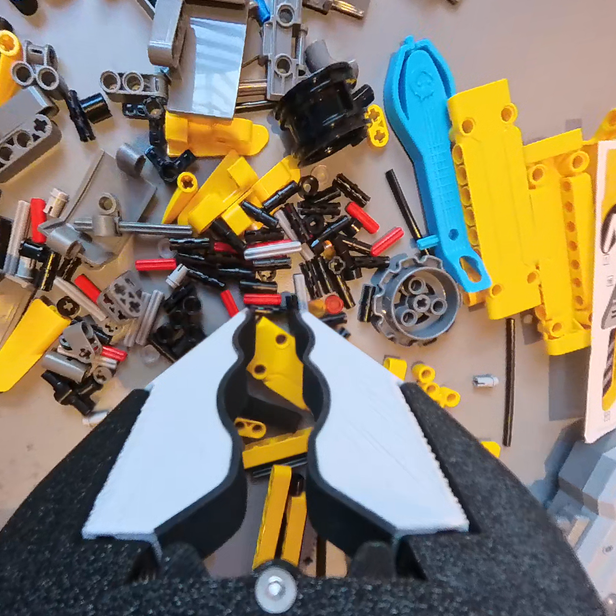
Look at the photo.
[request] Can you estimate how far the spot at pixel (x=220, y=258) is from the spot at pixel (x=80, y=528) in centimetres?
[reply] 10.9 cm.
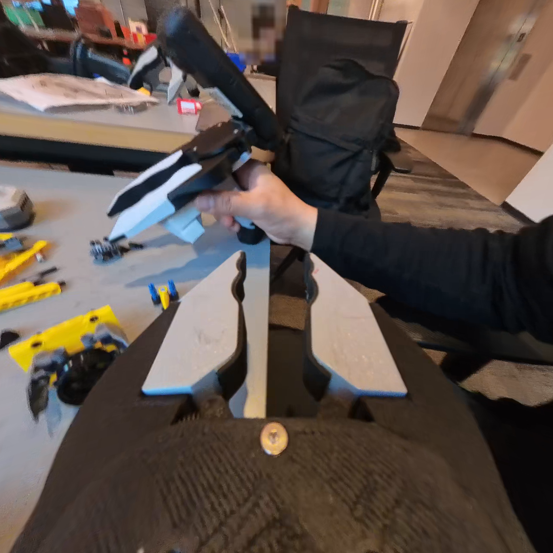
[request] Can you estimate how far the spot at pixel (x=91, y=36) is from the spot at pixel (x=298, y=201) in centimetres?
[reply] 398.1 cm.
